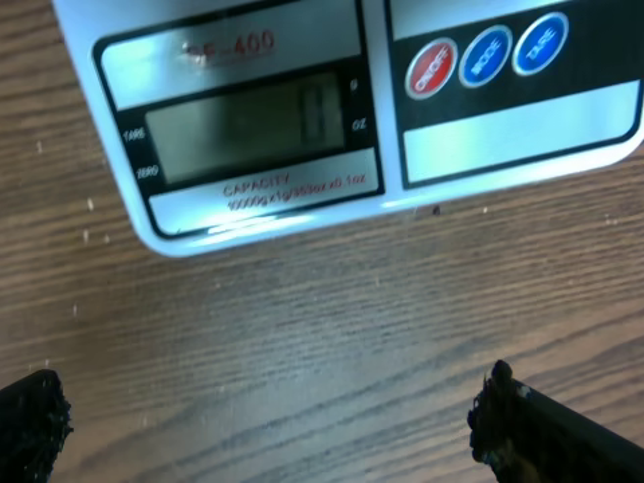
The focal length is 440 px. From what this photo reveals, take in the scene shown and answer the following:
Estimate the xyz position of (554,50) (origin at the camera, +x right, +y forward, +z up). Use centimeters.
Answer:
(6.0, 11.9, 5.0)

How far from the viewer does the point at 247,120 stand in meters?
0.115

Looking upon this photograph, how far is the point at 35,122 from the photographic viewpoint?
12.4 cm

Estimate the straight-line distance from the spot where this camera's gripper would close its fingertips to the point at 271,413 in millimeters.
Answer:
75

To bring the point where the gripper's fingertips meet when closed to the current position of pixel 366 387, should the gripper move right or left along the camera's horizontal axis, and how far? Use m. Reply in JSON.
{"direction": "right", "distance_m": 0.026}

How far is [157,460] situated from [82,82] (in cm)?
13.9

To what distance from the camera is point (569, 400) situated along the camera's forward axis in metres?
0.175

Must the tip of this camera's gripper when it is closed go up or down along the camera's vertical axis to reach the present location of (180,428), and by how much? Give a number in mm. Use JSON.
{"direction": "down", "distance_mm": 37}

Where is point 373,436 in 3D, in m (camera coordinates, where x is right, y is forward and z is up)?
(0.020, 0.171, -0.076)

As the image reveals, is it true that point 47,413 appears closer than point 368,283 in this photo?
Yes

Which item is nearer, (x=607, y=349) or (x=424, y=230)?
(x=424, y=230)

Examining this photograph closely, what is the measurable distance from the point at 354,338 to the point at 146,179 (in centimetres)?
8.9

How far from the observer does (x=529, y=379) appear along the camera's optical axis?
0.560 ft

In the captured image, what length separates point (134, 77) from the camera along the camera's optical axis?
0.107 m

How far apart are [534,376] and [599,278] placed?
0.139 ft

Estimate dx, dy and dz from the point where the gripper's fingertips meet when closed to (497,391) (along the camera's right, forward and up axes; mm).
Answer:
(48, 4, 1)

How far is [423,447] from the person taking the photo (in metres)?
0.174

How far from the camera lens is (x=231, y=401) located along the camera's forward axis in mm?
159

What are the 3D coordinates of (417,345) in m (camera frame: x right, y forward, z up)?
(0.034, 0.161, -0.038)

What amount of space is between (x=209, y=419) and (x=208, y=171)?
97 millimetres

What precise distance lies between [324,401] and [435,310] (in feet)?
0.175

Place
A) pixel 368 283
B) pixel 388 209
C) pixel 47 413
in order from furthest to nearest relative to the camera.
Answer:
pixel 368 283 > pixel 388 209 > pixel 47 413

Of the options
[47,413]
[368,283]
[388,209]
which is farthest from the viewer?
[368,283]

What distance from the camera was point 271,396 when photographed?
16.0 cm

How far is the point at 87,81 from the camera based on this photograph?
0.106m

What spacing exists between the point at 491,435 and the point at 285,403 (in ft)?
0.273

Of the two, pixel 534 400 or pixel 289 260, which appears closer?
pixel 534 400
